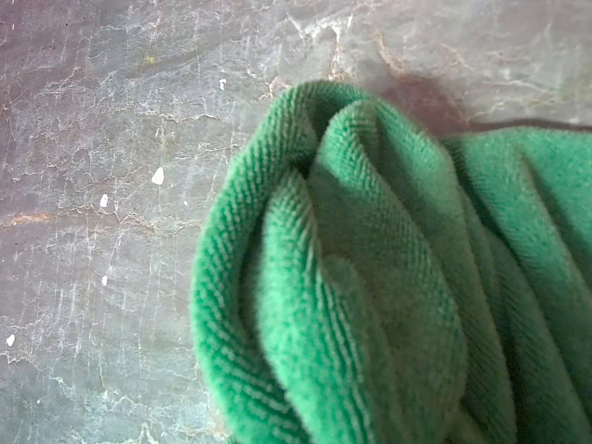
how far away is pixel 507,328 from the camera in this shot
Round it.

about 8 cm

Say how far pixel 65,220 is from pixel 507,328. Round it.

about 27 cm

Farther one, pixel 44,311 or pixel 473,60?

pixel 44,311

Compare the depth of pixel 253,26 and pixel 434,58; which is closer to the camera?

pixel 434,58

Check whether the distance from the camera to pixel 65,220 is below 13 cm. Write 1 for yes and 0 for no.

0

